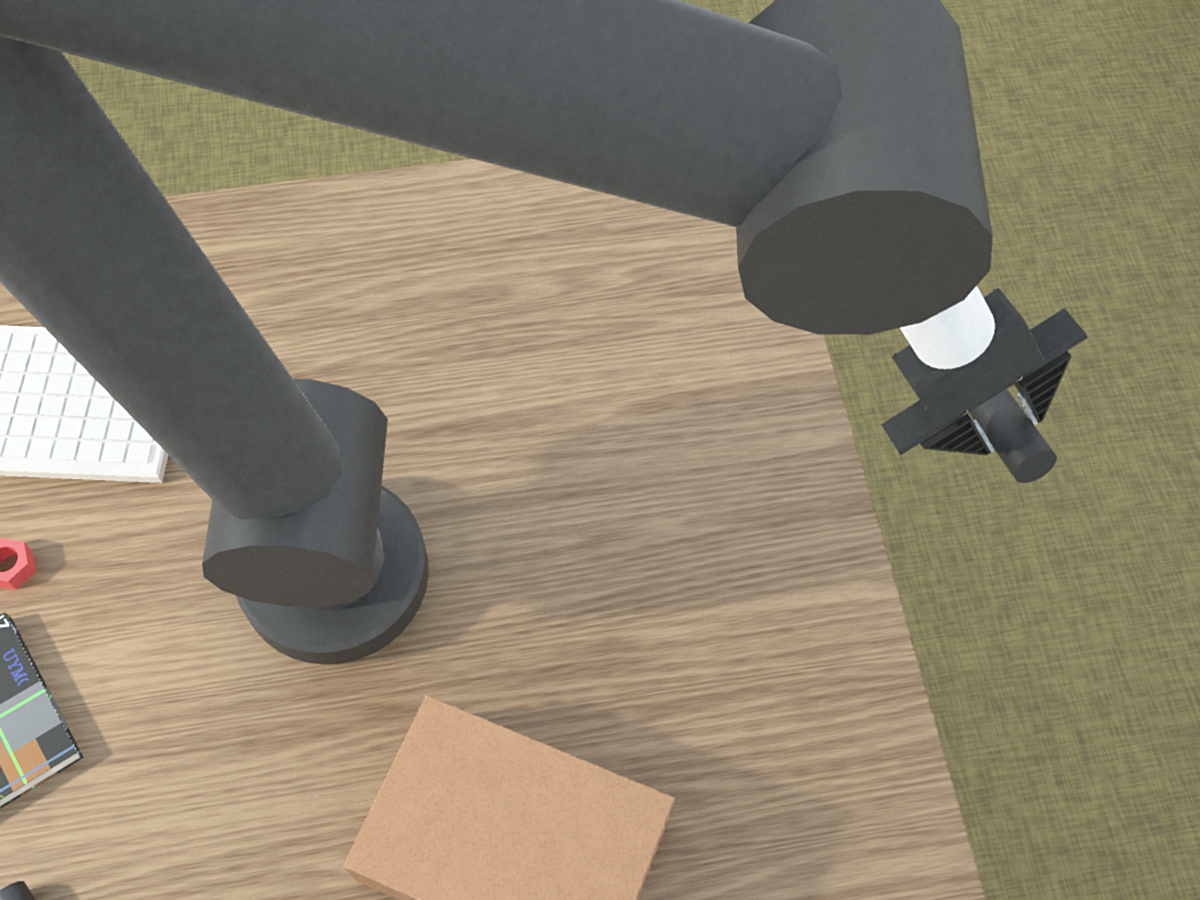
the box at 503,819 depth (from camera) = 33 inches
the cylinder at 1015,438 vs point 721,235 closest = the cylinder at 1015,438
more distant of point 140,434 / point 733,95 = point 140,434
